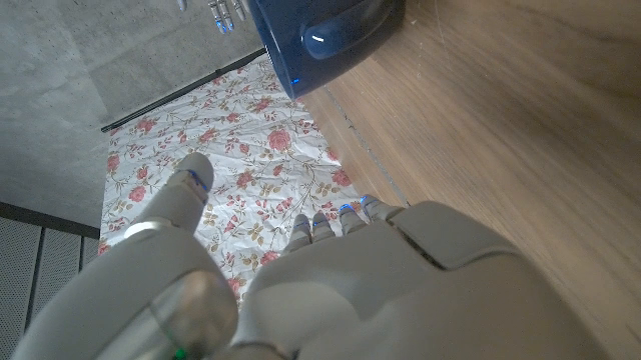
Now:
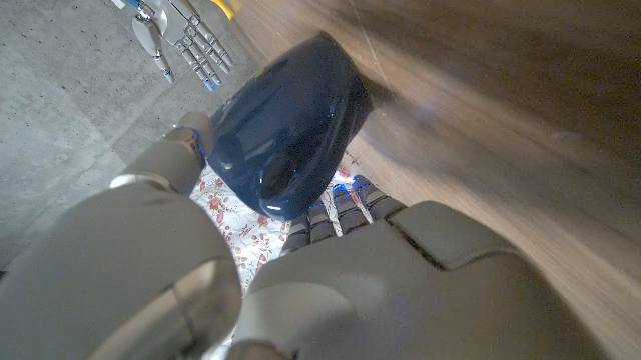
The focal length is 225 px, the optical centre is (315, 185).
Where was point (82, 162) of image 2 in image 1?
[50, 79]
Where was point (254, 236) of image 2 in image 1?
[230, 196]
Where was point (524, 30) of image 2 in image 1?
out of view
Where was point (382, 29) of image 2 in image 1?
out of view
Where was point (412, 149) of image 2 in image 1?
[432, 59]
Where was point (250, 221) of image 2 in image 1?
[229, 182]
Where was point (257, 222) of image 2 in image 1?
[236, 184]
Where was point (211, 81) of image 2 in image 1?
[224, 23]
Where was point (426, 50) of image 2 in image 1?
out of view
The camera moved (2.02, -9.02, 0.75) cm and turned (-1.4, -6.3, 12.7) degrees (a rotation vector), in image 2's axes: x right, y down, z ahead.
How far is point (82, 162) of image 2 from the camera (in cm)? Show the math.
In image 1: (50, 79)
Lens distortion: small, but non-square pixels can throw off triangulation
Depth ≈ 100.3 cm
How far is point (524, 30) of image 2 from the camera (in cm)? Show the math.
In image 1: out of view, so can't triangulate
Depth ≈ 5.2 cm
